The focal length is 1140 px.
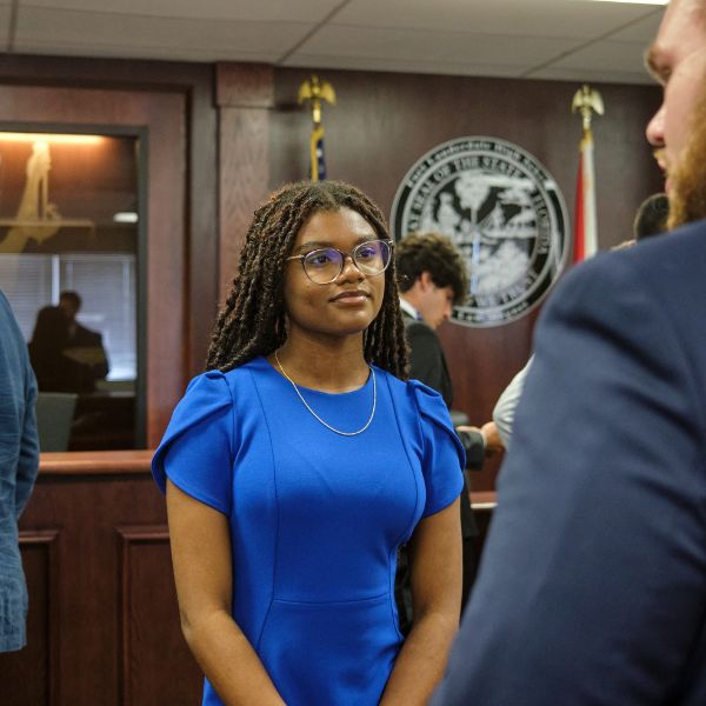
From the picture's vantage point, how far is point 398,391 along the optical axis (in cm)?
176

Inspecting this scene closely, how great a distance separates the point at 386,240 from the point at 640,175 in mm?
4371

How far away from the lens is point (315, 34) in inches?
186

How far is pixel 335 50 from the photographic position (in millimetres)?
5008

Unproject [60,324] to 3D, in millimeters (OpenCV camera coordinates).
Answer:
(-1336, -132, 5195)

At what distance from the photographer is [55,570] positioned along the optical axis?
3412mm

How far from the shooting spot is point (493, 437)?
11.3ft

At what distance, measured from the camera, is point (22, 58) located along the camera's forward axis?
4.98 metres

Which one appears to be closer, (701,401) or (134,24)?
(701,401)

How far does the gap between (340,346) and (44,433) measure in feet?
10.2

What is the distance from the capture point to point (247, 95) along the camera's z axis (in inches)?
204

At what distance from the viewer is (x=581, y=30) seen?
473 centimetres

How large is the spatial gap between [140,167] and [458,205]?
5.04 ft

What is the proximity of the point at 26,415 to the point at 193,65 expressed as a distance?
2875 millimetres

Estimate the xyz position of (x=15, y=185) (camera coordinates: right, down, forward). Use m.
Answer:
(-1.53, -0.76, 5.14)

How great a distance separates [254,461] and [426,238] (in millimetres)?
2418

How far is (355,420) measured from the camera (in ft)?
5.38

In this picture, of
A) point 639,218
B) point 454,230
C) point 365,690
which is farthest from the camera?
point 454,230

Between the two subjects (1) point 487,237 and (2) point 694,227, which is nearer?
(2) point 694,227

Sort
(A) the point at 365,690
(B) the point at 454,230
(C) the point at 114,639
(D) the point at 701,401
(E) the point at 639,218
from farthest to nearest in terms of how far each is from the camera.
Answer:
(B) the point at 454,230 > (C) the point at 114,639 > (E) the point at 639,218 > (A) the point at 365,690 > (D) the point at 701,401

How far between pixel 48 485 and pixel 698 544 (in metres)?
3.10

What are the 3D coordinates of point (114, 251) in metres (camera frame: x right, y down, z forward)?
(-1.10, -0.47, 5.24)
